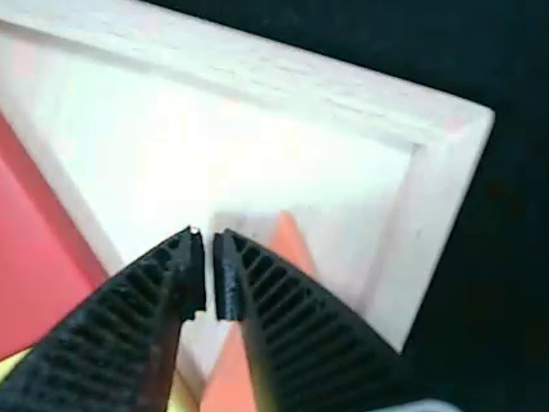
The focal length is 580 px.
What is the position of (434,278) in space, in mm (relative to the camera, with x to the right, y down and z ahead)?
(36, 16, 132)

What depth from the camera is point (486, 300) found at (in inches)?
5.26

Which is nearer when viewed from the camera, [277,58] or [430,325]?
[277,58]

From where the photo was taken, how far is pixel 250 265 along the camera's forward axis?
11.7 centimetres

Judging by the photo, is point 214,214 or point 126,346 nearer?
point 126,346

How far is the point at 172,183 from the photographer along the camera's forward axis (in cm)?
12.3

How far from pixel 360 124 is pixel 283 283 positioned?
0.036 metres

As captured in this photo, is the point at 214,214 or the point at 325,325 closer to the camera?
the point at 325,325

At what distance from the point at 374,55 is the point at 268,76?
22 millimetres

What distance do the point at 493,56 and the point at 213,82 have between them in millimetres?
56

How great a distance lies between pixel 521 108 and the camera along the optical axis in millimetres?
119

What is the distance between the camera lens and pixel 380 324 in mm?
131

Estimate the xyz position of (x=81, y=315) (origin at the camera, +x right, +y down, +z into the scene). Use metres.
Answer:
(-0.033, 0.019, 0.100)

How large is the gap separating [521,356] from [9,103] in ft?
0.414

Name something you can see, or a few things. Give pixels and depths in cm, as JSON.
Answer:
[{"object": "tray", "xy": [170, 32], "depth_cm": 11.0}]

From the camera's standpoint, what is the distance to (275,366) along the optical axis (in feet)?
0.303

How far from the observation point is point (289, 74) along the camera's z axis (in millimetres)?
112

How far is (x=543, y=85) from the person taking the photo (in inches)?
4.62
